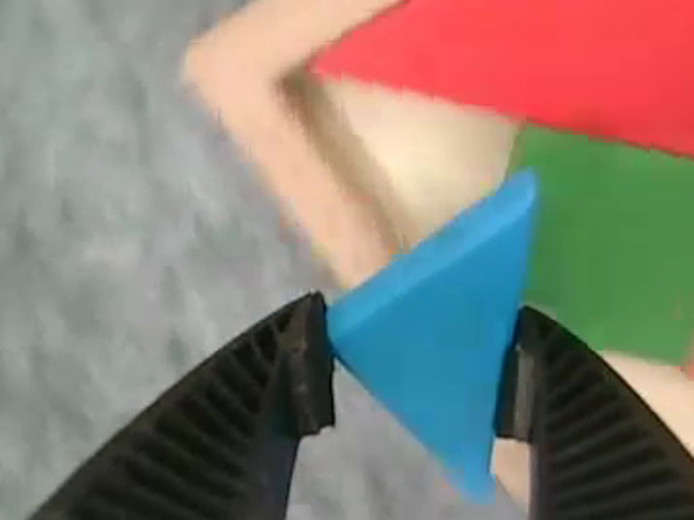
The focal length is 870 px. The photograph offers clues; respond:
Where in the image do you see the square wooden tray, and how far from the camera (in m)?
(249, 101), 0.126 m

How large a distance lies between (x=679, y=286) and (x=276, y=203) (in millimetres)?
66

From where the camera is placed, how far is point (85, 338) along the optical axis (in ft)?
0.54

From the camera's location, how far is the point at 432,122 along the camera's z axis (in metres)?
0.13

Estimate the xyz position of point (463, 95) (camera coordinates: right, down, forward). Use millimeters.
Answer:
(16, -23, 120)

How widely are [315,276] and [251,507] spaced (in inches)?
2.55

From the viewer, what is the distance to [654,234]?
128 millimetres

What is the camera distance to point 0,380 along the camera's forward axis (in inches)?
6.69

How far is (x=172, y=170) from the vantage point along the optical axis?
0.482 feet

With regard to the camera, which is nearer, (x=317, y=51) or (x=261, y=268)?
(x=317, y=51)

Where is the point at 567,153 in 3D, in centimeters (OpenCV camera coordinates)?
(3.1, -1.5, 12.3)

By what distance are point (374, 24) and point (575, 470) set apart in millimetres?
62

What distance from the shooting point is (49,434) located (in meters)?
0.18

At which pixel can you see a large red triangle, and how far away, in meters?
[652, 24], 0.113 meters

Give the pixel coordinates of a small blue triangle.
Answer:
[432,332]

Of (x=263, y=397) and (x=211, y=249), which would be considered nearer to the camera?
(x=263, y=397)

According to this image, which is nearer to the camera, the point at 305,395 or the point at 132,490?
the point at 132,490

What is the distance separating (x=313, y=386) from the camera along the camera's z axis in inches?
4.63

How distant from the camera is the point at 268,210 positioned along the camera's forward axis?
0.489 ft

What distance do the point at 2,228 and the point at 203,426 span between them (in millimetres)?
71

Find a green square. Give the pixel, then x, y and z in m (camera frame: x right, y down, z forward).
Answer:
[633, 243], at (0.043, -0.002, 0.129)
